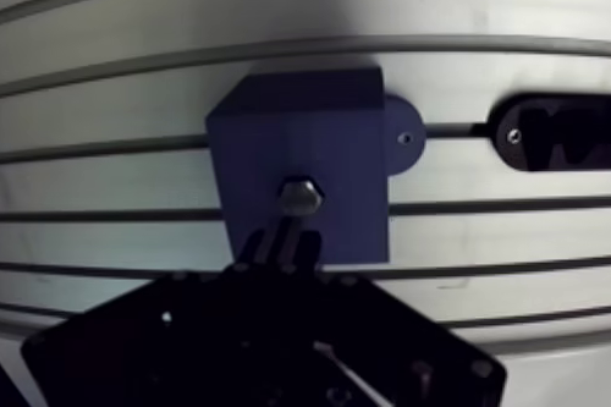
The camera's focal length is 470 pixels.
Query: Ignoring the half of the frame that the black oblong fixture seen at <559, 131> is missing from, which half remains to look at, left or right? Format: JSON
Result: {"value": "right"}
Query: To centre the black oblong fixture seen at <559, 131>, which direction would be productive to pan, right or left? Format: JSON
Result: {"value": "right"}
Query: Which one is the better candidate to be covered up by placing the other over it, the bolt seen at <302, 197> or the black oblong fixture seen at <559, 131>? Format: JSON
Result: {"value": "the bolt"}
